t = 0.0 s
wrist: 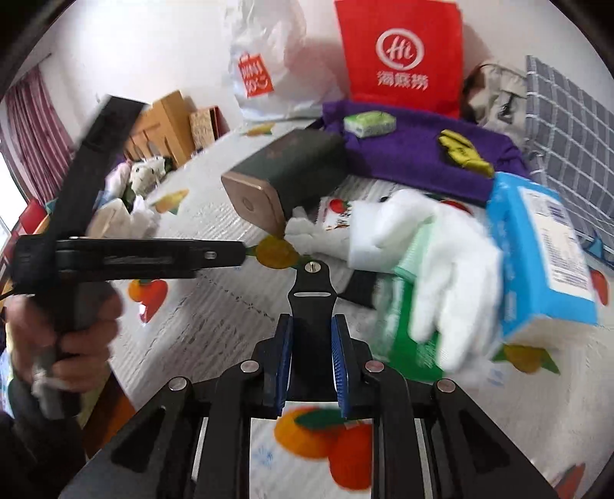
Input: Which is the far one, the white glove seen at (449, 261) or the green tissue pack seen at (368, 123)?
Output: The farther one is the green tissue pack.
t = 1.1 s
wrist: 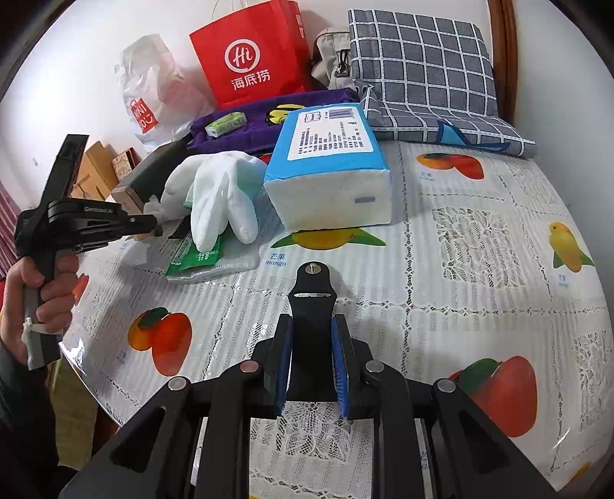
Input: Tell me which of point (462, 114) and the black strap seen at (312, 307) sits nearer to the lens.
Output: The black strap seen at (312, 307) is the nearer one.
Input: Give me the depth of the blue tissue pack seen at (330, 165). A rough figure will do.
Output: 0.15 m from the camera.
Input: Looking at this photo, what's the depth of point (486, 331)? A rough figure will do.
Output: Somewhere near 0.11 m.
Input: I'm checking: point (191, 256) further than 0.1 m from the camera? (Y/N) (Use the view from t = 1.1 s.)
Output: Y
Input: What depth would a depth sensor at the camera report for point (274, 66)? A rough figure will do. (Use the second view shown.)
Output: Approximately 0.37 m.
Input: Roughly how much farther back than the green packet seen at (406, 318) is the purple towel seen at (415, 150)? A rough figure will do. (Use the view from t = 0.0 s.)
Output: It's 0.15 m deeper.
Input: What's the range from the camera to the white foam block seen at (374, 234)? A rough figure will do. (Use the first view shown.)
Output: It's 0.15 m away.
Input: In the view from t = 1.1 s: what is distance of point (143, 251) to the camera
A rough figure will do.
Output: Its depth is about 0.23 m.
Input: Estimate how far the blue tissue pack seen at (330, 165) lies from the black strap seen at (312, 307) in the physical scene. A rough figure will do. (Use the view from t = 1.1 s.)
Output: That's roughly 0.09 m.
